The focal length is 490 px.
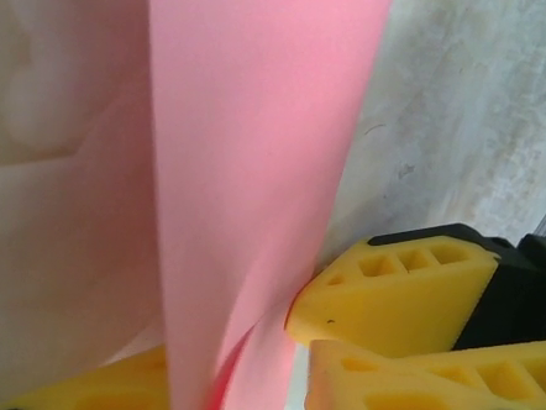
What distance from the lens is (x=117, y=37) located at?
73 mm

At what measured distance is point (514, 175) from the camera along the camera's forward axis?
13.95 inches

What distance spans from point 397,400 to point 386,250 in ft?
0.259

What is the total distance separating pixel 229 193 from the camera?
9.7cm

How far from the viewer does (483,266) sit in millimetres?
135

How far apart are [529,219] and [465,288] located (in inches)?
15.77

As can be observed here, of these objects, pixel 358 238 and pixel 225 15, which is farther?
pixel 358 238

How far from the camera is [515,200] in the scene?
1.288 feet

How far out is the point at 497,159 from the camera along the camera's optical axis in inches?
11.70

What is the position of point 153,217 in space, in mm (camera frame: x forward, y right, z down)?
(92, -23, 2)

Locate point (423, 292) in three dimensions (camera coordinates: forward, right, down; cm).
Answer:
(13.5, 4.1, 2.4)

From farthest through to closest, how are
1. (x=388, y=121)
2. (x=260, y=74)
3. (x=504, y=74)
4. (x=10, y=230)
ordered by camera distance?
(x=504, y=74)
(x=388, y=121)
(x=260, y=74)
(x=10, y=230)

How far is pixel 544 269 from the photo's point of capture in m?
0.140

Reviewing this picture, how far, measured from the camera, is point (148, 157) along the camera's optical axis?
3.41 inches

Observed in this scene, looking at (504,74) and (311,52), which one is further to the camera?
(504,74)

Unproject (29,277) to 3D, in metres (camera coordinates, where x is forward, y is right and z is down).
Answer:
(0.076, -0.039, 0.011)

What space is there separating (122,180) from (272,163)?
35 millimetres

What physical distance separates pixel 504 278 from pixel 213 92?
0.324 feet

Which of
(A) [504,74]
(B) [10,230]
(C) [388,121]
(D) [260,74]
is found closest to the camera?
(B) [10,230]

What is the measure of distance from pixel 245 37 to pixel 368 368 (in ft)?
0.202

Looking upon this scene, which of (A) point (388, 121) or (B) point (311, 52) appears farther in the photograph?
(A) point (388, 121)

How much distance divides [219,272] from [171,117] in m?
0.033

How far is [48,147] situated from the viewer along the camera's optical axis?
71 millimetres
